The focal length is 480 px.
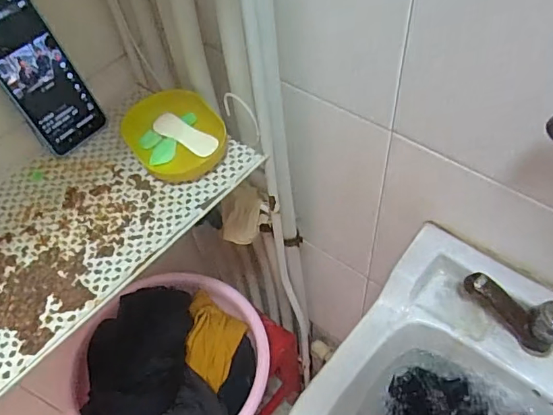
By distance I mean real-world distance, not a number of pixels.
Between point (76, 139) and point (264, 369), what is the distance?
17.83 inches

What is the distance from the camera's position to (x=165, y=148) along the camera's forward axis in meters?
0.607

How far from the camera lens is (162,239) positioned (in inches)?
20.53

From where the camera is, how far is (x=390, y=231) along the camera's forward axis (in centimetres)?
69.5

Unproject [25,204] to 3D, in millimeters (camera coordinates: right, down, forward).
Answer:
(-293, -1, 571)

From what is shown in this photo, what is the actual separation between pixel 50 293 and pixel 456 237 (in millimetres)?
468

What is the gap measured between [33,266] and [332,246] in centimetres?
47.0

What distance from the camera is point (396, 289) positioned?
0.575 meters

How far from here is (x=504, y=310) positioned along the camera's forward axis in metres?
0.516

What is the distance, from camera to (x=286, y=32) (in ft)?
1.898

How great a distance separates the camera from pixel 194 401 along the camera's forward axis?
739 mm

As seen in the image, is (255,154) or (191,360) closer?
(255,154)

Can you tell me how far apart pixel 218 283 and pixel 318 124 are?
0.399m

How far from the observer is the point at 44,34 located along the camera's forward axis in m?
0.584

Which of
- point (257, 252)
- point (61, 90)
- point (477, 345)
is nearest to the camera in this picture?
point (477, 345)

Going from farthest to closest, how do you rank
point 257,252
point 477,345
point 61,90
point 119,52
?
1. point 257,252
2. point 119,52
3. point 61,90
4. point 477,345

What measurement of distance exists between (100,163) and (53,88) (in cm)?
10.0

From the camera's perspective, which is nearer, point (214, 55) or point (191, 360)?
point (214, 55)

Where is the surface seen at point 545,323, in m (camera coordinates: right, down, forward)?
(0.281, 0.122, 0.489)

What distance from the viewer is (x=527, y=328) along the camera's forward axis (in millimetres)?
517

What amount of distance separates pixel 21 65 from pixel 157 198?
21.3 cm

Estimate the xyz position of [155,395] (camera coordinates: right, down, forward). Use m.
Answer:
(-0.189, 0.295, 0.734)
